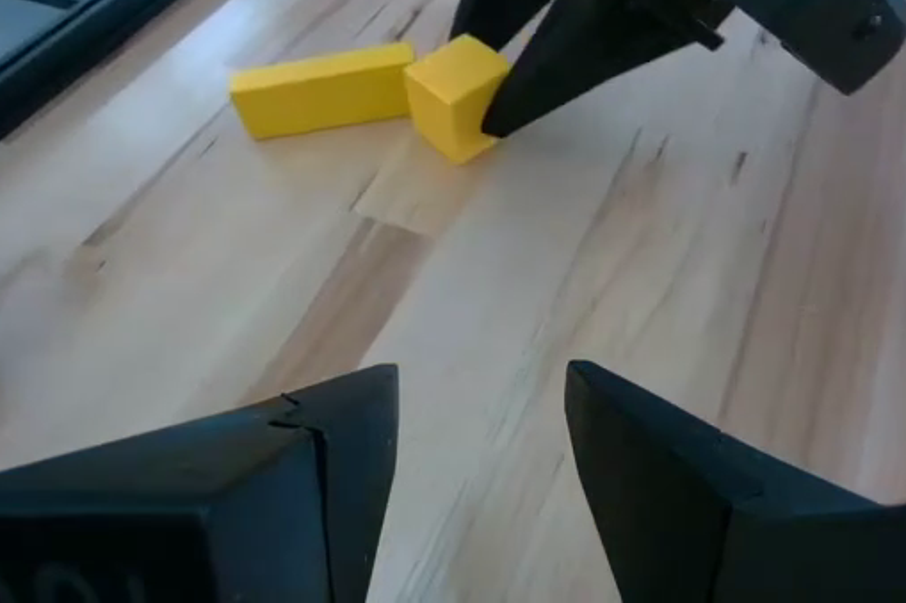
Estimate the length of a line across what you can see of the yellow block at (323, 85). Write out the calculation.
True size ~ 2.7 cm
Opposite edges: (318, 57), (331, 127)
Apparent size = sqrt((331 - 318)**2 + (127 - 57)**2) = 71 px
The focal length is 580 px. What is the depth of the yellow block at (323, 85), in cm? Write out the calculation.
Distance from the camera = focal length * true size / apparent size = 580 * 2.7 / 71 = 22.1 cm
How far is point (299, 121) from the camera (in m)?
0.24
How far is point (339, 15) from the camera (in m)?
0.29
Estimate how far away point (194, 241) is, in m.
0.22
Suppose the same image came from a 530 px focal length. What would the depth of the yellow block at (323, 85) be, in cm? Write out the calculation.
Distance from the camera = focal length * true size / apparent size = 530 * 2.7 / 71 = 20.2 cm
